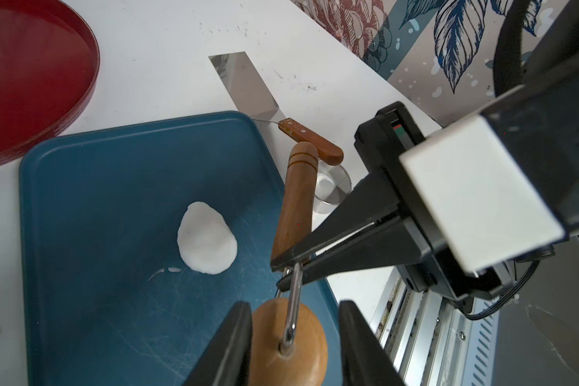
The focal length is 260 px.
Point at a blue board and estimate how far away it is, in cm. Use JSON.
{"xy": [92, 197], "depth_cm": 28.6}
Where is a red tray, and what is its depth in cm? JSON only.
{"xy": [13, 58], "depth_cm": 33.5}
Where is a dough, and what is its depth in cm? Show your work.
Location: (206, 237)
Opposite edges: (186, 211), (222, 271)
Size in pixels = √((222 - 186)² + (271 - 211)²) = 70 px
Physical size ≈ 7.6 cm
Distance from the camera = focal length × physical size / size in pixels = 260 × 7.6 / 70 = 28.2 cm
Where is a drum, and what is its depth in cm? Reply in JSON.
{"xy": [287, 341], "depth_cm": 10.2}
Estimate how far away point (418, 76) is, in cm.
63.3
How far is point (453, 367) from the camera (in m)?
0.329
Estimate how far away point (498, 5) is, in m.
0.480
